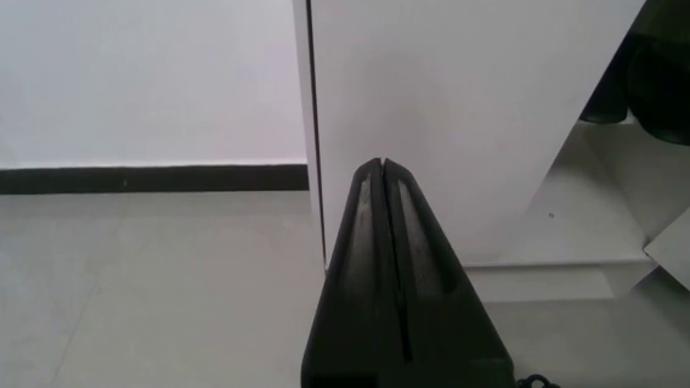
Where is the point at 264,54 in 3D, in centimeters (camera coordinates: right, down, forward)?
(-10.0, -17.1, 48.4)

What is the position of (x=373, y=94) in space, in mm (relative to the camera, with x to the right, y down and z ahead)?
(19, -69, 276)

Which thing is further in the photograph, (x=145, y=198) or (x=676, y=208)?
(x=145, y=198)

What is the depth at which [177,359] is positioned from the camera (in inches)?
20.16

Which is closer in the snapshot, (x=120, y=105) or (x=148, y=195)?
(x=120, y=105)

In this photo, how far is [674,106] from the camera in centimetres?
37.2

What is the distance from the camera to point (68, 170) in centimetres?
60.1

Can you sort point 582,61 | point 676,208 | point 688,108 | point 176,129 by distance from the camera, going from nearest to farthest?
1. point 582,61
2. point 688,108
3. point 676,208
4. point 176,129

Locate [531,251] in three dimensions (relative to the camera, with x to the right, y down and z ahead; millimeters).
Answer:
(232, 71, 493)

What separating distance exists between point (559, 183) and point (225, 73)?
1.548 feet

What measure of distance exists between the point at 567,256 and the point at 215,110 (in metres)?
0.495

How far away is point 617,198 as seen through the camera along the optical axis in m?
0.531

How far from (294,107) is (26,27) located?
1.049 feet

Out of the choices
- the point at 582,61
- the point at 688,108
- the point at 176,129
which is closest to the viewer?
the point at 582,61

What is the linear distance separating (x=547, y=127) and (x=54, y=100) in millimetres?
589

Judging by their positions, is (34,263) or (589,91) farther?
(34,263)

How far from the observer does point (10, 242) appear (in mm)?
602

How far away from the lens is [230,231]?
614 mm

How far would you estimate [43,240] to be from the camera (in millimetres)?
604

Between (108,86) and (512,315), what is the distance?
24.84 inches

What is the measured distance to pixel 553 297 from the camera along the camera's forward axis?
57.6 centimetres

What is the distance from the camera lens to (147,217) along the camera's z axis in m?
0.625

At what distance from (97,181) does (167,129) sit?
156 millimetres
